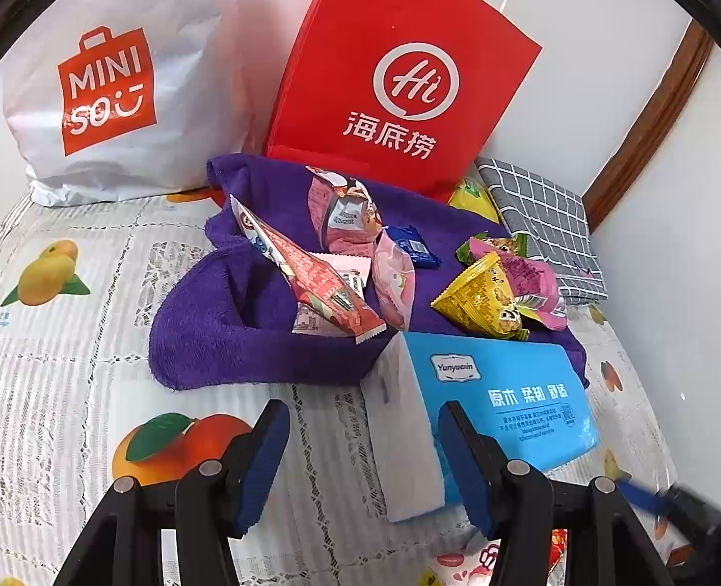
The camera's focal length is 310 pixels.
<question>In this image, which is closer: the purple towel at (206, 323) or the long red pack at (318, 283)?</question>
<answer>The purple towel</answer>
<question>In this image, which is closer: pixel (481, 166) or the red bag at (399, 75)?</question>
<answer>The red bag at (399, 75)</answer>
<question>In this image, which is closer: the yellow triangular pack at (481, 298) or pixel (548, 159)?</question>
<answer>The yellow triangular pack at (481, 298)</answer>
<question>In this image, which is closer: the magenta pack at (528, 273) or the blue box at (501, 400)?</question>
<answer>The blue box</answer>
<question>In this image, which is closer: the grey checked cloth at (543, 217) or pixel (397, 566)?</question>
<answer>Pixel (397, 566)</answer>
<question>In this image, which is closer: pixel (497, 364) or pixel (132, 153)?</question>
<answer>Pixel (497, 364)</answer>
<question>Pixel (560, 185) is how far from the purple towel at (206, 323)? Report lengths in millimeters. No need to be exact. Spell it out.</question>
<answer>Six hundred ninety-one millimetres</answer>
<question>Guess how far pixel (560, 185) is from the lens. Report lengths in millimeters. No need to be exact. Spell it out.</question>
<answer>Five hundred forty-four millimetres</answer>
